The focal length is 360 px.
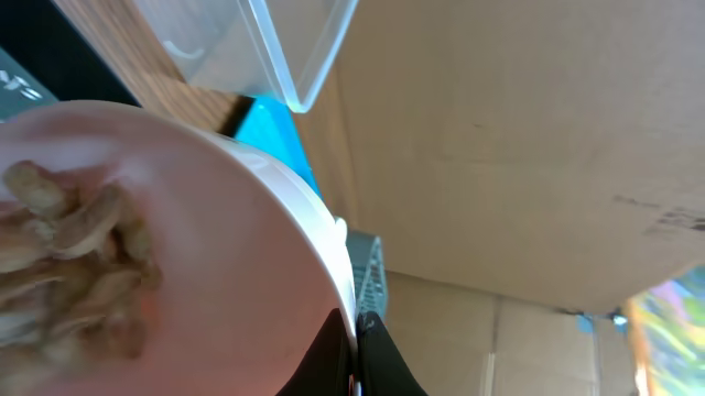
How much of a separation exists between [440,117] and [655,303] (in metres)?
1.16

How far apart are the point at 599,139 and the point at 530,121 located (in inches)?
4.45

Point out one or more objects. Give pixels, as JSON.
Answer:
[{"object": "bowl", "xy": [165, 253]}]

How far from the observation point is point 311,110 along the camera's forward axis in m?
0.52

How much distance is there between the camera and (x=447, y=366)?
1.13m

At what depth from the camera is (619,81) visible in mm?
483

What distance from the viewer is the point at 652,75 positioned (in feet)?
1.52

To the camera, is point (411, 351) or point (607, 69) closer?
point (607, 69)

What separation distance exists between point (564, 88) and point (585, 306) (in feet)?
2.88

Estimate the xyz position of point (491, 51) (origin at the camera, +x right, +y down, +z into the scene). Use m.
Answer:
(0.194, -0.208, 0.499)

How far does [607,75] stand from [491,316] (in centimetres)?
91.9

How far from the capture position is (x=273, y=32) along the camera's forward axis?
7.88 inches

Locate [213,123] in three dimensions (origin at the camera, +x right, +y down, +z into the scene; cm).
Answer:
(-12.4, -6.7, 31.5)

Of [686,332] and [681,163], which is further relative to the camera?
[686,332]

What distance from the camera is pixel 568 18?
43.5 cm

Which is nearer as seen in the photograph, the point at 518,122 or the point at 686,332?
the point at 518,122

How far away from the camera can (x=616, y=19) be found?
1.380ft

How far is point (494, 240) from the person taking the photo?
0.93 meters
